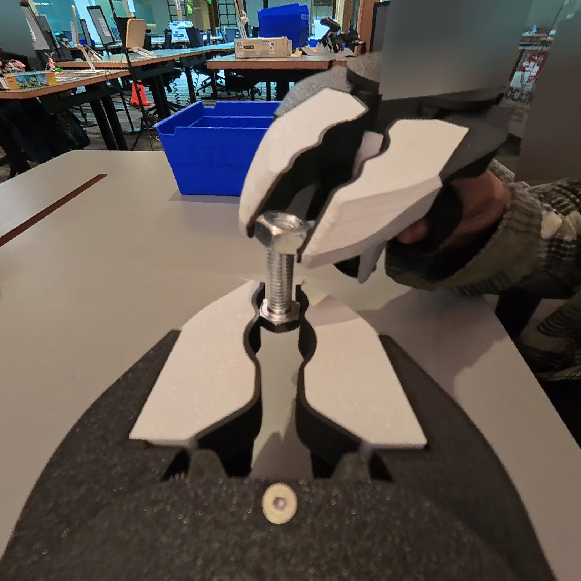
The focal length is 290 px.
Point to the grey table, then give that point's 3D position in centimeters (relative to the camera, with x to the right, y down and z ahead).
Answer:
(88,297), at (-21.1, 0.9, 29.6)

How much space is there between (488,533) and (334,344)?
0.172ft

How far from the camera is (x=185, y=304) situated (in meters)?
0.288

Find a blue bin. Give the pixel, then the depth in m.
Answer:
[214, 149], 0.431 m

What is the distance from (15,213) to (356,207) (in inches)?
22.49

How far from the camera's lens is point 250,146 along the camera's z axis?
0.423 meters

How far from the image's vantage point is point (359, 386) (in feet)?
0.248

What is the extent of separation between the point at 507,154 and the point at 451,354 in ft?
11.868

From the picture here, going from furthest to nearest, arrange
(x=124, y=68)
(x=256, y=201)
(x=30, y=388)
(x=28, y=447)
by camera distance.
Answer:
(x=124, y=68)
(x=30, y=388)
(x=28, y=447)
(x=256, y=201)

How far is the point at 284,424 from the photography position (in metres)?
0.196

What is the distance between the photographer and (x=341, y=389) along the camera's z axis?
74 mm

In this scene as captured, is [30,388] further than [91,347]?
No

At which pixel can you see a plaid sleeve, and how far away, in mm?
(551, 230), 278 mm

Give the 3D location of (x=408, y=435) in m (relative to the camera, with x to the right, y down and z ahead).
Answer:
(0.027, 0.033, 0.064)

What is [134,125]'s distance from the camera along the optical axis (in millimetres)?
3906

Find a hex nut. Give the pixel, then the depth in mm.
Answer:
(283, 232), 88 mm

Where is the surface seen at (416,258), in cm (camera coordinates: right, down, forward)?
(7.8, -1.9, 18.3)

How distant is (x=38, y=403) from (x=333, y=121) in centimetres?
27.0

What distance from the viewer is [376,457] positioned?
0.199ft

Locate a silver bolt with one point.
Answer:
[279,279]

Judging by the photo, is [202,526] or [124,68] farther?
[124,68]

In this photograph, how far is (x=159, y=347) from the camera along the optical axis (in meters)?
0.085
